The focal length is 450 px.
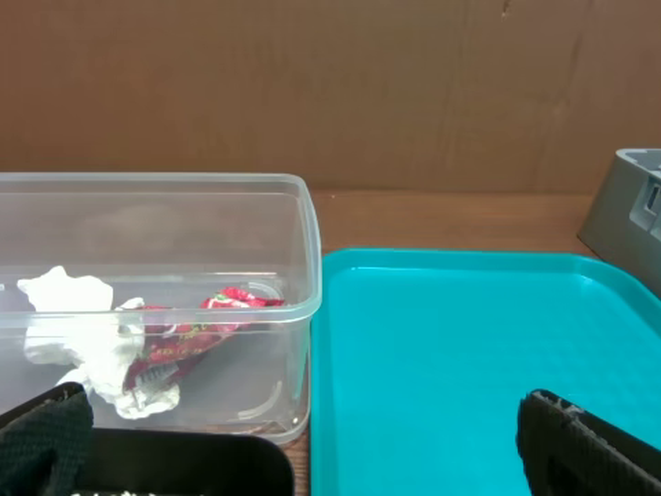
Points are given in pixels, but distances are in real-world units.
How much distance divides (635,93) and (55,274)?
681 millimetres

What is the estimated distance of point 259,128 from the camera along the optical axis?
0.58 meters

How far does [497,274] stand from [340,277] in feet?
0.52

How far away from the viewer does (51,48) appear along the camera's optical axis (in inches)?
20.58

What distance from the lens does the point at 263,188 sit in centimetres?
37.0

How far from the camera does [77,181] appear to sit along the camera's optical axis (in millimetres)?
351

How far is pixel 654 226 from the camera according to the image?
1.435 feet

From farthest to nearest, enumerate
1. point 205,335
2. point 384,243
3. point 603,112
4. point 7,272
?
point 603,112
point 384,243
point 7,272
point 205,335

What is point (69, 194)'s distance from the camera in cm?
35.6

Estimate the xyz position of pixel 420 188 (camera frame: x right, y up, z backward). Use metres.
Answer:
(0.126, 0.085, -0.640)

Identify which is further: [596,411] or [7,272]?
[7,272]

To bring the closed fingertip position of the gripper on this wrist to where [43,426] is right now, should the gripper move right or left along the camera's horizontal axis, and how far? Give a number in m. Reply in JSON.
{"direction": "left", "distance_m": 0.045}

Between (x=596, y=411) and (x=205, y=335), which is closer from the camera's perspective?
(x=205, y=335)

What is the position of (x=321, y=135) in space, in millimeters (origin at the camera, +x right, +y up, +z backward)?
(-13, 148, -591)

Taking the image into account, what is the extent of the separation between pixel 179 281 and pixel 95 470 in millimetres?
190

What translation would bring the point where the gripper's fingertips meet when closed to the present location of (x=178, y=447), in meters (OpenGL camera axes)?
(-0.073, -0.069, -0.130)

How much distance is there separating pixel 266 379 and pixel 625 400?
0.830ft

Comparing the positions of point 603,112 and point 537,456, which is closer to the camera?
point 537,456

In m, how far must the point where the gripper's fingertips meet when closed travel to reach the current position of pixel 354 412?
0.21

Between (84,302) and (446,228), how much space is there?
0.40 m

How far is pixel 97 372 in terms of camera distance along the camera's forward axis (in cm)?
26.3

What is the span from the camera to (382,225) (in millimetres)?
539

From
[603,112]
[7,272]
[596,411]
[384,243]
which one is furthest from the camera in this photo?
[603,112]

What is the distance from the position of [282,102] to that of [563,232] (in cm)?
38.0

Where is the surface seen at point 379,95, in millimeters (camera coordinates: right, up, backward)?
(61, 192, -567)

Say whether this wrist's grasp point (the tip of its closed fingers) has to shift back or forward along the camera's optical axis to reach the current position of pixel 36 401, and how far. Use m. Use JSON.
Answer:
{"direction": "back", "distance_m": 0.018}

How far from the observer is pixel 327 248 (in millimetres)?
484
